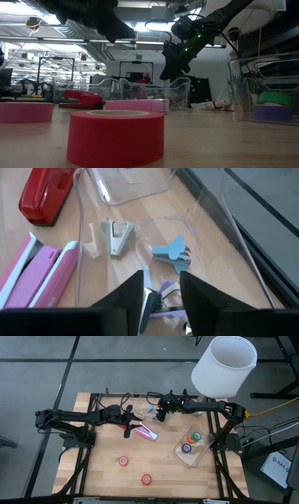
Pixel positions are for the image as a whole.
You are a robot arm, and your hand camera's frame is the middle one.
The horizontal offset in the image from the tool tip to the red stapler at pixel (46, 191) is 6.8 inches left.
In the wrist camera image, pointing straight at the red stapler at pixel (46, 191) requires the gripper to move up.
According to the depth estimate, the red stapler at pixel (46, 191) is 9.3 inches from the camera.
